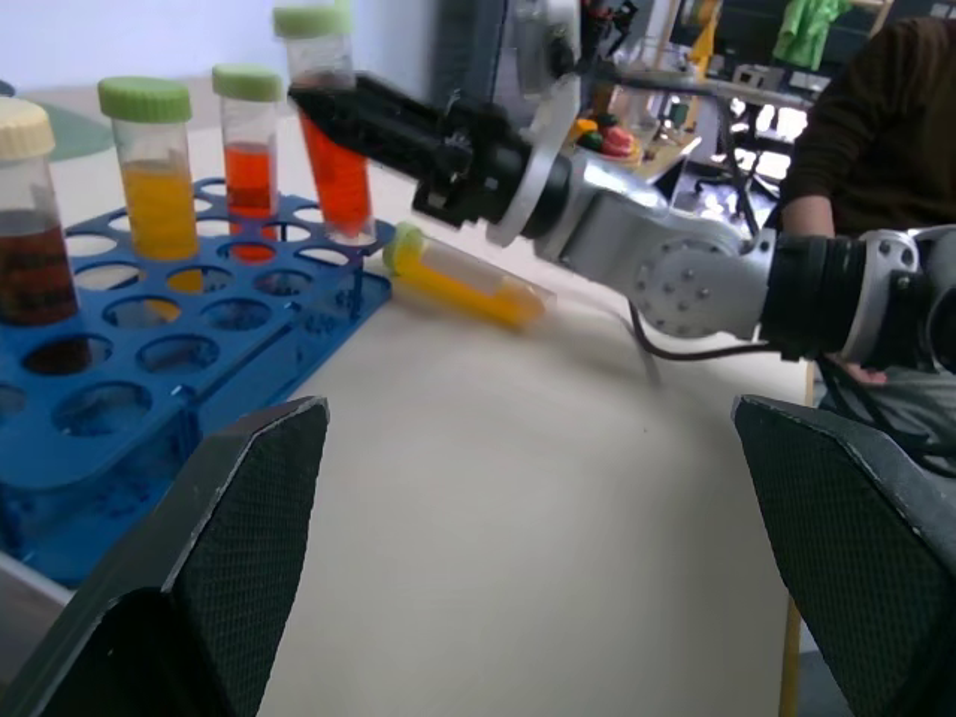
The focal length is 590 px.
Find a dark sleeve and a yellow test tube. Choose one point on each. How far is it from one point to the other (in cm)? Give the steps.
Dark sleeve: at (882, 135), depth: about 99.3 cm
Yellow test tube: at (465, 286), depth: about 37.5 cm
Offset in the image plane: about 77.7 cm
Depth offset = 99.3 - 37.5 = 61.8 cm
Straight-line distance = sqrt(offset in the image plane^2 + depth offset^2) = sqrt(77.7^2 + 61.8^2) = 99.3 cm
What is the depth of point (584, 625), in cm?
20.6
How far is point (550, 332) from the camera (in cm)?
37.2
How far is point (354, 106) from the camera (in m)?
0.278
